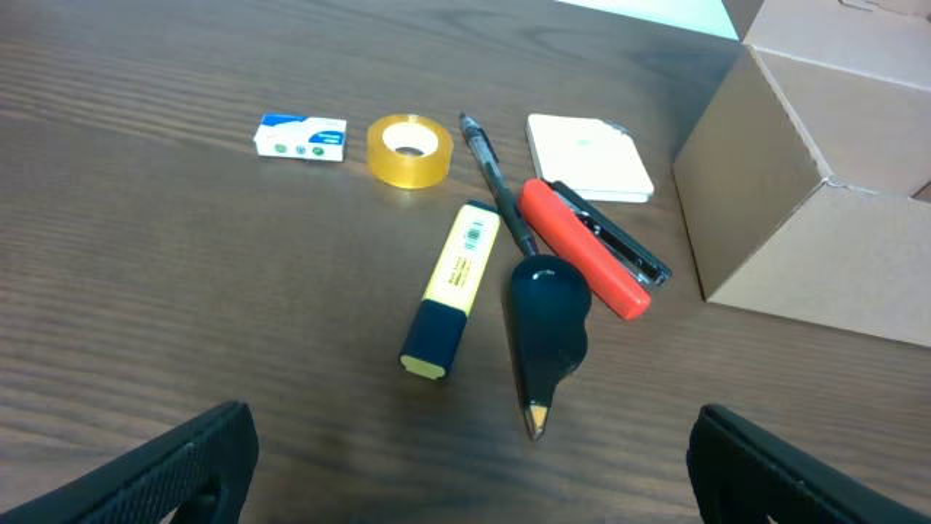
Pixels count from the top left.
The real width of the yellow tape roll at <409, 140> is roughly 53 millimeters.
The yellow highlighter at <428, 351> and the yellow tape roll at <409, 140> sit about 156 millimeters from each other.
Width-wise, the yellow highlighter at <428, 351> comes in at 24 millimeters.
